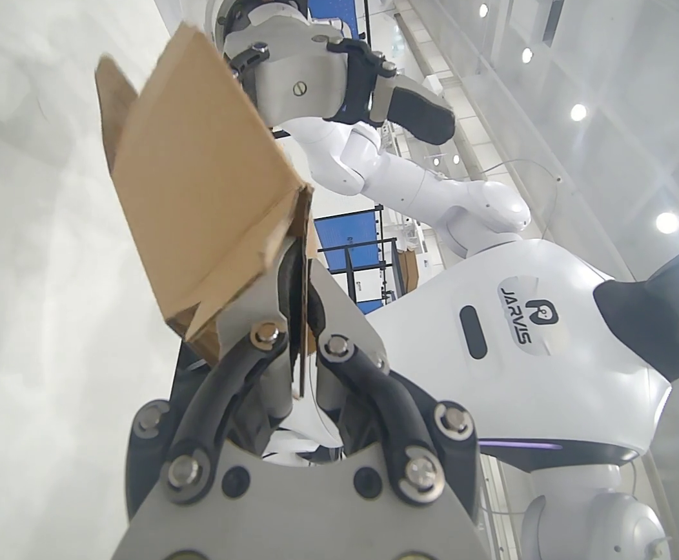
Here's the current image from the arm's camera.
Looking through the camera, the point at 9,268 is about 20.3 cm away.
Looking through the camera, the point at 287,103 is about 17.6 cm away.
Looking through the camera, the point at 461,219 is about 57.0 cm away.
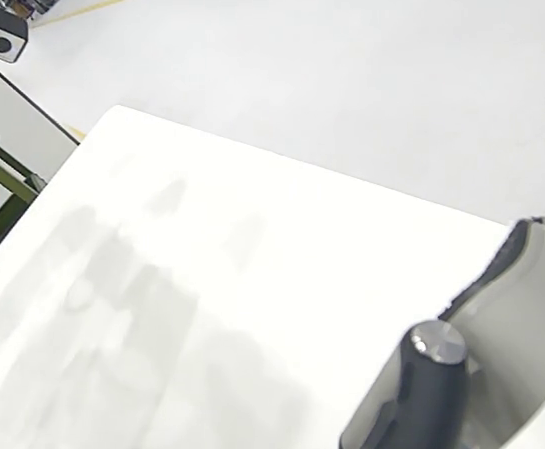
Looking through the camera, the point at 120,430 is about 38.2 cm away.
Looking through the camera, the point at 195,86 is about 204.3 cm away.
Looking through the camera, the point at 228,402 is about 33.9 cm away.
